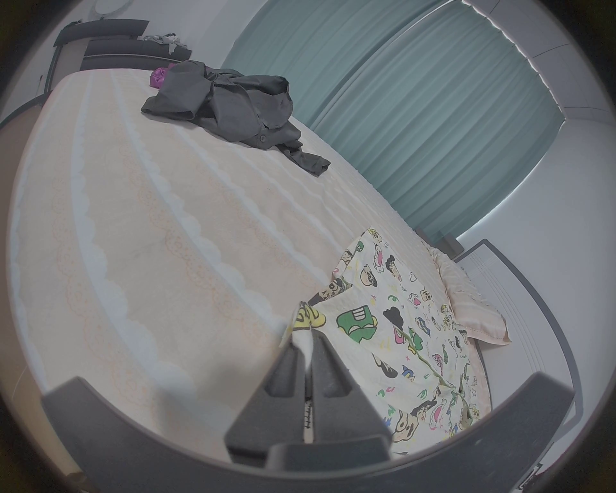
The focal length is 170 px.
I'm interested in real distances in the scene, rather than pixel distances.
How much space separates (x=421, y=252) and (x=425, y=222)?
861mm

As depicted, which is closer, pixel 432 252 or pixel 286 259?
pixel 286 259

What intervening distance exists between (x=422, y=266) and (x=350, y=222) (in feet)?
1.549

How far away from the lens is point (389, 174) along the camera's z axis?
1.315 metres

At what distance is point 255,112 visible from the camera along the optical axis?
0.264m

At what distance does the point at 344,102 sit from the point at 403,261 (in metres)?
1.483

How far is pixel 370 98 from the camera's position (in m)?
1.062

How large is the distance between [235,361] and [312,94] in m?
1.824

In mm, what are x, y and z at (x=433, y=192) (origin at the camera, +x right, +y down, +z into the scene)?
(1153, -496, 1243)

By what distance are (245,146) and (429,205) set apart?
164.8cm

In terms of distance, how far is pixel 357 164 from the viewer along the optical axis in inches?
53.98

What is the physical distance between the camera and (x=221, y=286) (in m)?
0.111

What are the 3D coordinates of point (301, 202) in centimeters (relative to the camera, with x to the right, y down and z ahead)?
(-0.9, -7.1, 26.2)

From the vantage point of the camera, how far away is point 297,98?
4.055 feet

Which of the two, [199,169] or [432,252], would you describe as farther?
[432,252]

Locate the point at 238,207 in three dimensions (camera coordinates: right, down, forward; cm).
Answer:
(-7.5, -4.3, 17.1)

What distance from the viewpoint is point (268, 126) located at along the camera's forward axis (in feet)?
0.958

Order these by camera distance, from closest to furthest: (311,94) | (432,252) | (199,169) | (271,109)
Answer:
(199,169), (271,109), (432,252), (311,94)

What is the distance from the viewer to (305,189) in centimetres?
30.4

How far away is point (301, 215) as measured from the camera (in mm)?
237

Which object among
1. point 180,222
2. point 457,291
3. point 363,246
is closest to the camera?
point 180,222

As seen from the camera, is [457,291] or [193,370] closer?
[193,370]

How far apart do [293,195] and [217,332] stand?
219 mm
